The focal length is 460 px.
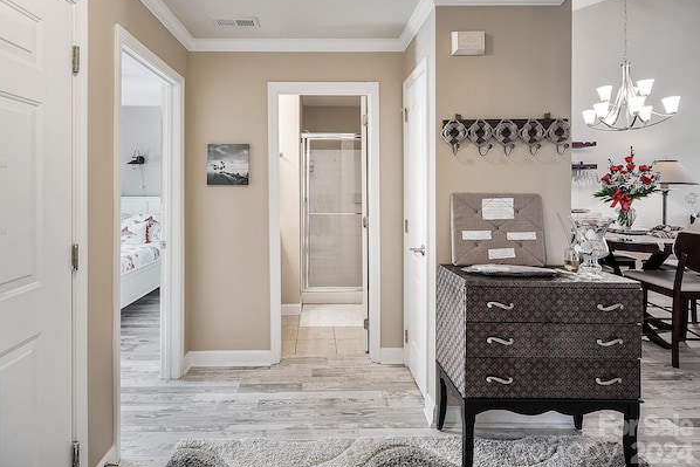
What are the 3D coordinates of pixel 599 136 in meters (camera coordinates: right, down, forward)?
(3.50, -1.36, 6.49)

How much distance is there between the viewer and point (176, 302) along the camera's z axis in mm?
3253

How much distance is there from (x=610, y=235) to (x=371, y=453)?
3703mm

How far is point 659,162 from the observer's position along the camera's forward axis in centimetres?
613

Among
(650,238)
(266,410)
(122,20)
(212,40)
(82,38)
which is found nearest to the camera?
(82,38)

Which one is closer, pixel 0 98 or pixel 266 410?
pixel 0 98

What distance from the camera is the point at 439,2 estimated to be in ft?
8.55

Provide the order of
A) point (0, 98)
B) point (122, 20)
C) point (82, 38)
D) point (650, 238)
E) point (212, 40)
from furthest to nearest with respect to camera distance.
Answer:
point (650, 238) → point (212, 40) → point (122, 20) → point (82, 38) → point (0, 98)

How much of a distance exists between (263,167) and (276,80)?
2.19 feet

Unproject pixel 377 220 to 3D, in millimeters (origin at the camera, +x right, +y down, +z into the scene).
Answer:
(210, -99, 3534)

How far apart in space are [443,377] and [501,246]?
78 cm

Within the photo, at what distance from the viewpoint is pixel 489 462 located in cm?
221

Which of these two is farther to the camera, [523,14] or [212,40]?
[212,40]

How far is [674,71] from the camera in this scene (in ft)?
21.2

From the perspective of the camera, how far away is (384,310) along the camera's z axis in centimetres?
358

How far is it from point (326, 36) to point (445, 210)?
1.66 metres

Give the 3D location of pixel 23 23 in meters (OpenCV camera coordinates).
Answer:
(-1.08, -0.70, 1.52)

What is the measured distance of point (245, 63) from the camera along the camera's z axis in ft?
11.3

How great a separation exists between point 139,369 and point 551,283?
2.96 meters

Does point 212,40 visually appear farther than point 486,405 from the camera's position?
Yes

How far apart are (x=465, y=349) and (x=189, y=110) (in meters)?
2.60

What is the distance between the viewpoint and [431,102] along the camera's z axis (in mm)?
2692

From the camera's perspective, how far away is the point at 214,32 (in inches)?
128
